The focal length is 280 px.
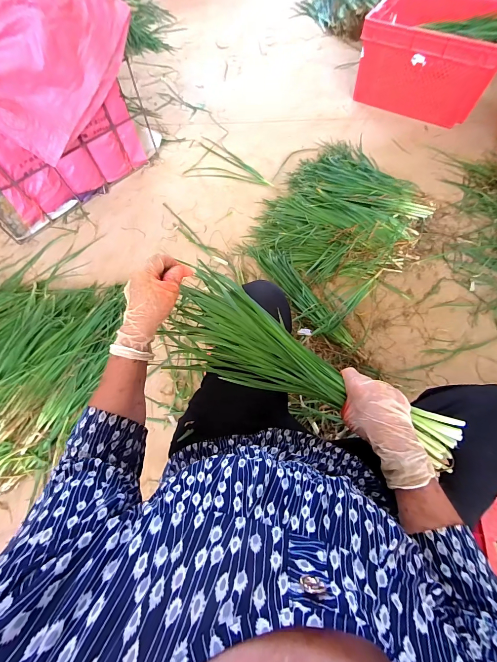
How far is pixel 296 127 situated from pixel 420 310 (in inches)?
43.77

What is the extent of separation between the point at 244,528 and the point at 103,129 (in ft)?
4.814

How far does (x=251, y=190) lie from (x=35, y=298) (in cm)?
97.4

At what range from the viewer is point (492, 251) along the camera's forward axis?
1094 millimetres

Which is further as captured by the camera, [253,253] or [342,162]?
[342,162]

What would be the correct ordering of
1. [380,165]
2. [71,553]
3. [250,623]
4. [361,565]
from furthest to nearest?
[380,165] → [361,565] → [71,553] → [250,623]

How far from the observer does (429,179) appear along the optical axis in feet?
4.162

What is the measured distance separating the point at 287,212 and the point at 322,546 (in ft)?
3.724

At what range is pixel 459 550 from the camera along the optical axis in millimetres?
317

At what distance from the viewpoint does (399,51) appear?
129.9 centimetres

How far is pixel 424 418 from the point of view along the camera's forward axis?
445 millimetres

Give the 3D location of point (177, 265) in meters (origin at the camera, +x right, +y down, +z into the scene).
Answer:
(-0.112, -0.103, 0.443)

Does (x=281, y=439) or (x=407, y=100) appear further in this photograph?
(x=407, y=100)

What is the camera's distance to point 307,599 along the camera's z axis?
175 mm

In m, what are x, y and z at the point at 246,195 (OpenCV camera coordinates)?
(-0.010, -0.613, 1.267)

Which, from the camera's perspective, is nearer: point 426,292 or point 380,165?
point 426,292

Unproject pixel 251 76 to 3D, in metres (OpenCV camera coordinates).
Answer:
(0.019, -1.491, 1.644)

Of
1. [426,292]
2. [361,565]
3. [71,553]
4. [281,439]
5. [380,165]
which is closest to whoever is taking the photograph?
[71,553]

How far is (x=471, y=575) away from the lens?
0.302 m

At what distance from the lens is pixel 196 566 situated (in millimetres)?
189

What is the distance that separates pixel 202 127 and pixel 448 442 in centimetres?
173.9

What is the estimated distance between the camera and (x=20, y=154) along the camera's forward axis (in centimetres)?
101.4

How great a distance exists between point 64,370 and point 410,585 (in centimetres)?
95.4
